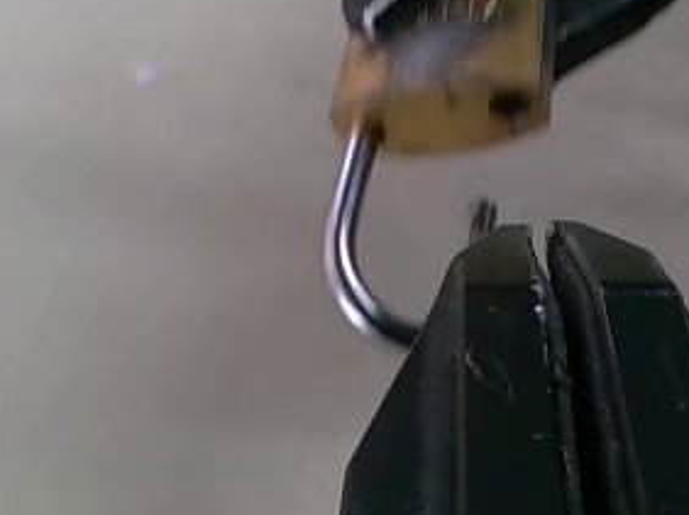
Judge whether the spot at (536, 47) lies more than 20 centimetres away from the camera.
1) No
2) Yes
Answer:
1
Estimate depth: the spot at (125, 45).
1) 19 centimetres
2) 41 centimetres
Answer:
1
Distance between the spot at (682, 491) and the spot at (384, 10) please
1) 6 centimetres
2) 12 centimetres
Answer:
1
